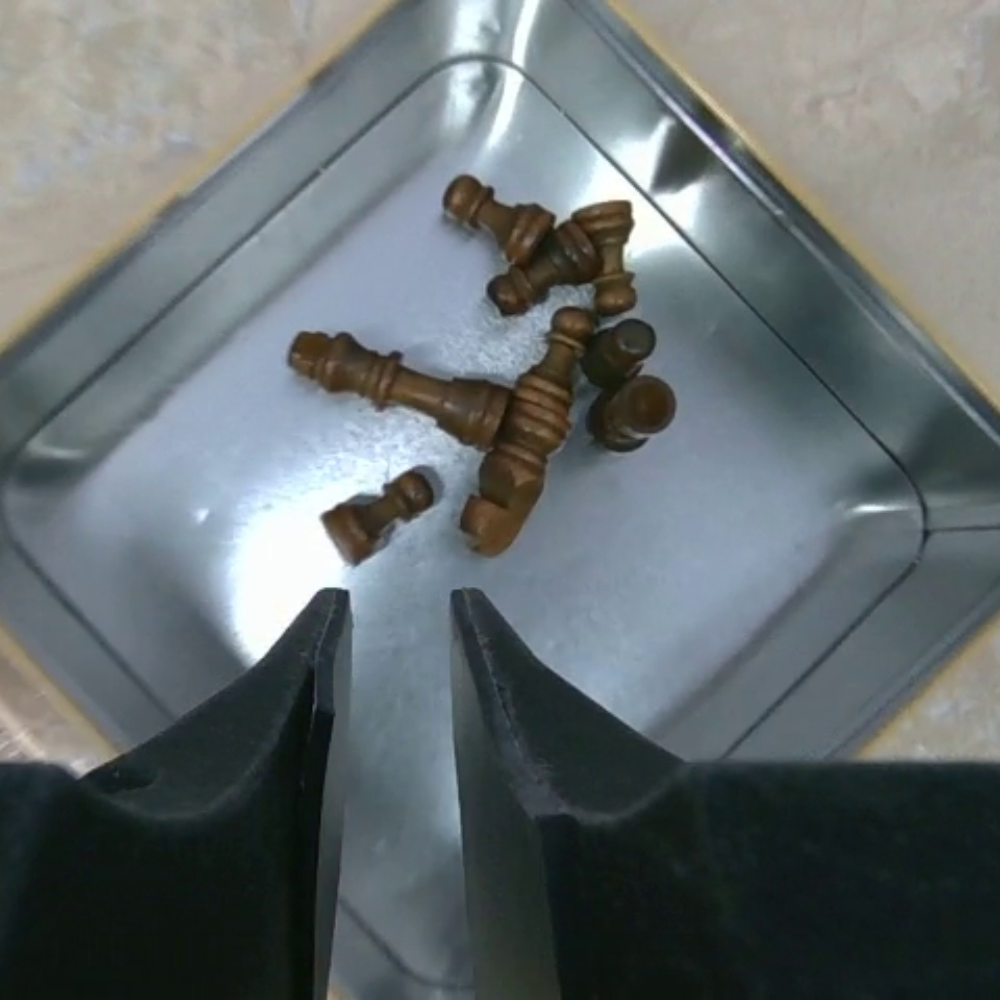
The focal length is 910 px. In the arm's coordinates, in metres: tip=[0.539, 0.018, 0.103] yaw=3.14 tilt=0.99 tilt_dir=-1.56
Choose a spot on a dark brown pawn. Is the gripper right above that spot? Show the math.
Dark brown pawn: at (357, 521)
Where the gripper would land: (408, 605)
Gap right in the picture ≈ -0.012 m
Gap up in the picture ≈ 0.020 m
Picture right, in the arm's axes = (cos(yaw), sin(yaw)) = (cos(3.14), sin(3.14)) = (-1.000, 0.002)
Picture up, in the arm's axes = (-sin(yaw), cos(yaw)) = (-0.002, -1.000)
Move = gap right × picture right + gap up × picture up = -0.012 × (-1.000, 0.002) + 0.020 × (-0.002, -1.000) = (0.012, -0.020) m
Goal = tip + move = (0.539, 0.018) + (0.012, -0.020) = (0.551, -0.002) m
Distance to move = √(0.012² + (-0.020)²) = 0.023 m
Lined up (within 0.02 m)? 0.023 ≥ 0.02, so no
